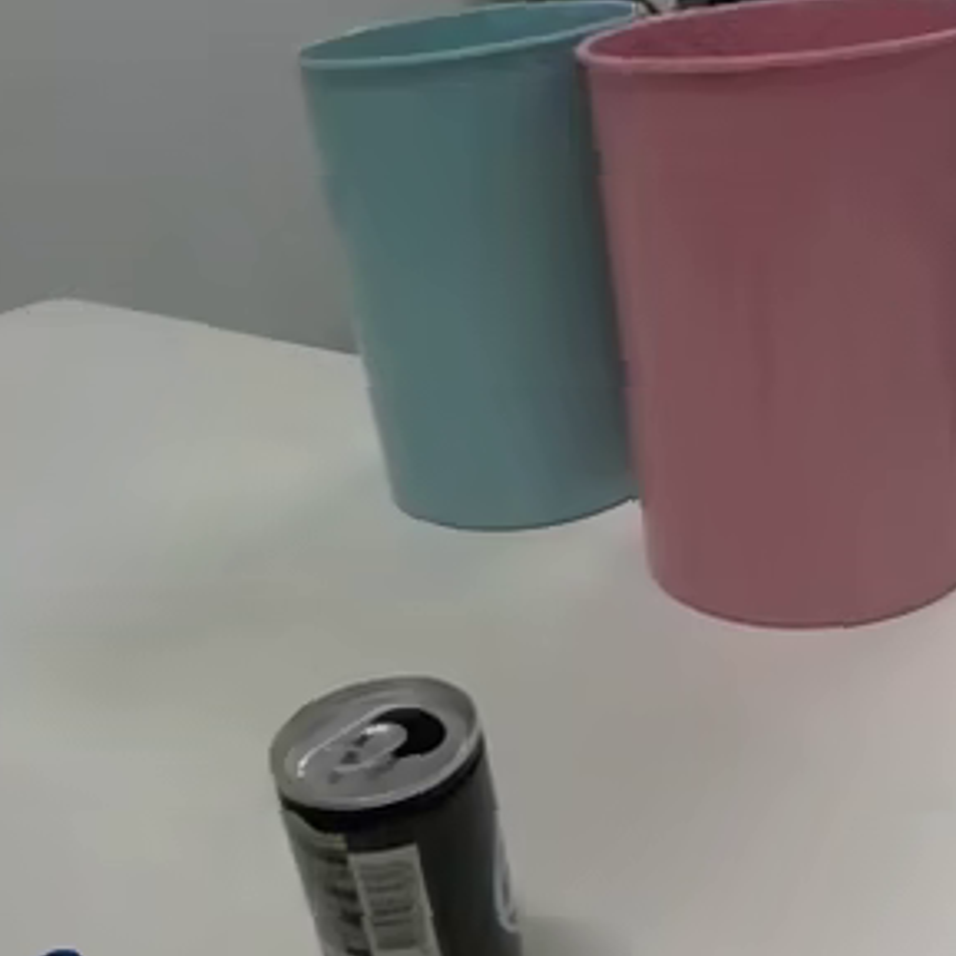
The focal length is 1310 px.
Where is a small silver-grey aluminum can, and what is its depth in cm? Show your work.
Location: (408, 884)
Edge pixels: (312, 909), (507, 870)
Size in the image = √((507 - 312)² + (909 - 870)²) = 199 px
Physical size ≈ 5.0 cm
Depth = focal length × physical size / size in the image = 1310 × 5.0 / 199 = 32.9 cm
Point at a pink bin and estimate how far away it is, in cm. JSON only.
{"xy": [802, 302], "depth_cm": 46.1}
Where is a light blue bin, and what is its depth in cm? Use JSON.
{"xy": [478, 259], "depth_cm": 57.0}
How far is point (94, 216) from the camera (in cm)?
167.0
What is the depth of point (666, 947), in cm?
38.8
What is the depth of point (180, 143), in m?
1.738
